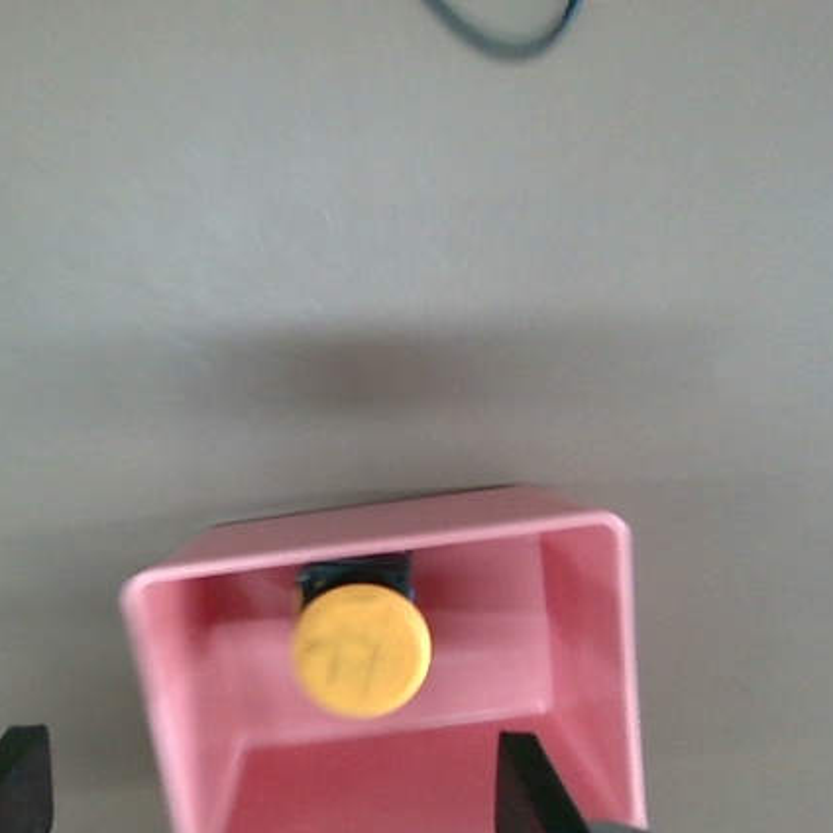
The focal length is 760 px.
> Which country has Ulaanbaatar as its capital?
Ulaanbaatar is the capital of Mongolia.
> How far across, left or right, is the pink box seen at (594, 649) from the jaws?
4.0 inches to the right
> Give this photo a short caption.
Looking down into a pink bin
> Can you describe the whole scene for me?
An open pink container sits on a plain grey surface, with a round yellow object and something dark inside it. Dark gripper fingers show at the bottom edge, and a thin dark blue loop is visible at the top. The picture is slightly blurry.
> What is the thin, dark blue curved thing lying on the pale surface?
Part of a cable or cord
